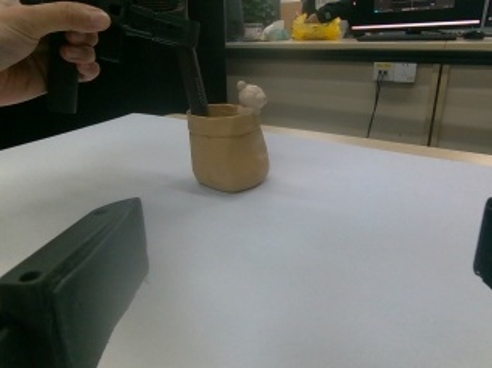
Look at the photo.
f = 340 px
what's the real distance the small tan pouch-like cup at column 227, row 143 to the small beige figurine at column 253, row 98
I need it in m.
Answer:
0.052 metres
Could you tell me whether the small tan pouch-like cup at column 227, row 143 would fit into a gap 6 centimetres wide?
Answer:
nope
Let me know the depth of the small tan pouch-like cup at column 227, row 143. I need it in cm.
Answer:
32.7 centimetres
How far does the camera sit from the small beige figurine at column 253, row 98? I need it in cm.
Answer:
33.1 centimetres
